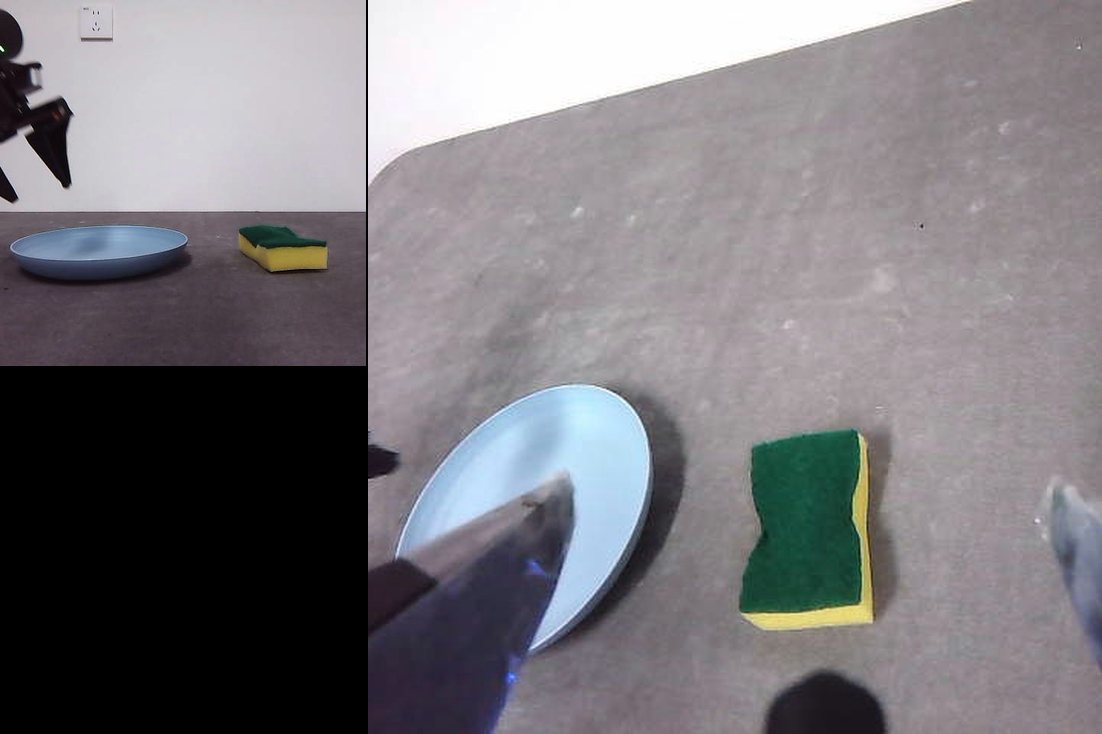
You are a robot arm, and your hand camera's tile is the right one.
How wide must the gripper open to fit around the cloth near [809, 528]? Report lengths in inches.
2.4 in
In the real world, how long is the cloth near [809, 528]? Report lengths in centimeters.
Looks like 10.4 cm.
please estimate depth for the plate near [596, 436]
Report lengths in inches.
19.6 in.
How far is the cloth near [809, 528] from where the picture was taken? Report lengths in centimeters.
It's roughly 36.7 cm from the lens.
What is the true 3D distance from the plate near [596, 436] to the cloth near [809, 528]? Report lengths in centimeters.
Roughly 20.7 cm in a straight line.
